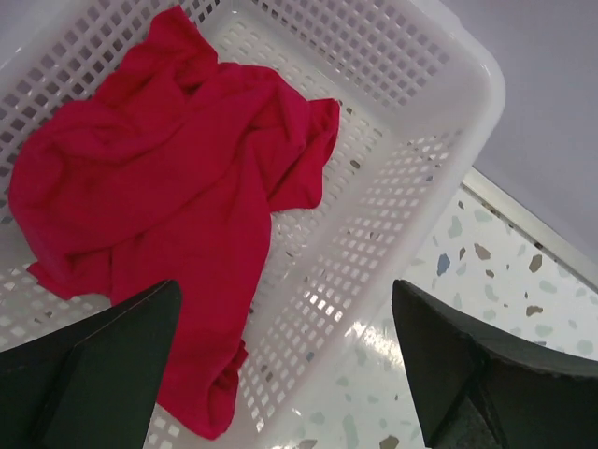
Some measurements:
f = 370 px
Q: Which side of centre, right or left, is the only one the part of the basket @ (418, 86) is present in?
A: right
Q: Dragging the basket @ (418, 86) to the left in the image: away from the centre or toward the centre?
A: toward the centre
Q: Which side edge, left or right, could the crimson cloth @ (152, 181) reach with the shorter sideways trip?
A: left
